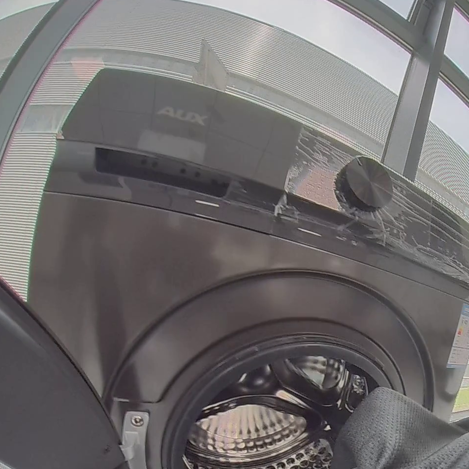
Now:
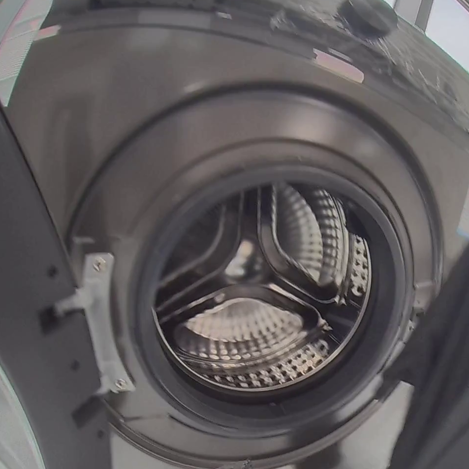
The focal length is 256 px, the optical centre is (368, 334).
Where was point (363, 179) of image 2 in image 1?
[361, 342]
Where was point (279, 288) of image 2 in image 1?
[286, 395]
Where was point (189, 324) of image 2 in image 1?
[202, 423]
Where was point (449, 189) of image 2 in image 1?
[439, 333]
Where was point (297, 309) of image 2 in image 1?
[301, 413]
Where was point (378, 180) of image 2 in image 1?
[374, 340]
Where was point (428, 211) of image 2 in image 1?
[419, 356]
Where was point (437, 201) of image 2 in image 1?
[428, 346]
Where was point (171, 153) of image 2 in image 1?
[196, 337]
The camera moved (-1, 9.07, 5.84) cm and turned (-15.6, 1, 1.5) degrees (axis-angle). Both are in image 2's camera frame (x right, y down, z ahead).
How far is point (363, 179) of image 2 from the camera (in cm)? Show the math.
Match in image 1: (361, 342)
Lens distortion: too large to triangulate
Depth ≈ 24.7 cm
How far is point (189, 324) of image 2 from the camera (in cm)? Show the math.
Match in image 1: (202, 423)
Lens distortion: too large to triangulate
Depth ≈ 45.7 cm
